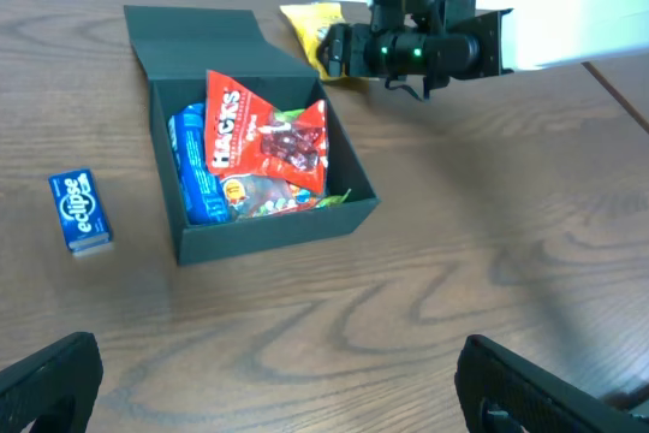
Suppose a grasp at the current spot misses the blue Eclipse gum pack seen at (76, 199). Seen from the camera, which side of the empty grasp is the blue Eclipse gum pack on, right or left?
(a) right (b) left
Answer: (b) left
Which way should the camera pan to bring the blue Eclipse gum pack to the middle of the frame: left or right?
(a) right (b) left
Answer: (b) left
